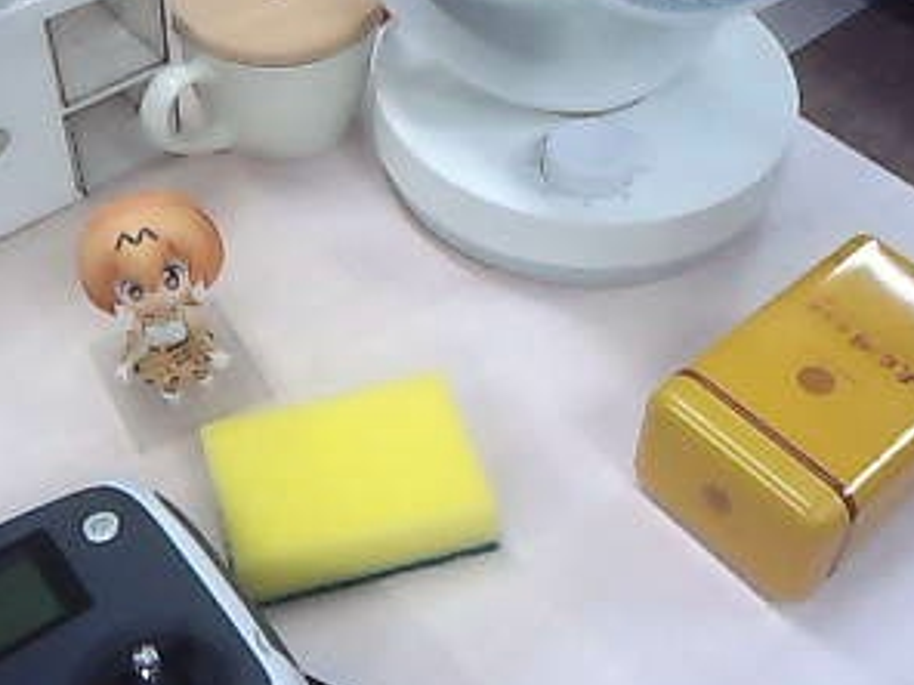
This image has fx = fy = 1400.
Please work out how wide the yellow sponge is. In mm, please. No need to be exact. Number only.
97
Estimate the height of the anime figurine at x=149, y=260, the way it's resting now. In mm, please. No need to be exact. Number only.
97
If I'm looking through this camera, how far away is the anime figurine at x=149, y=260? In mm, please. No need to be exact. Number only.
533
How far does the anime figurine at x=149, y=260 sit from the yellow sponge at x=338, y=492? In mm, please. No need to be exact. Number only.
113
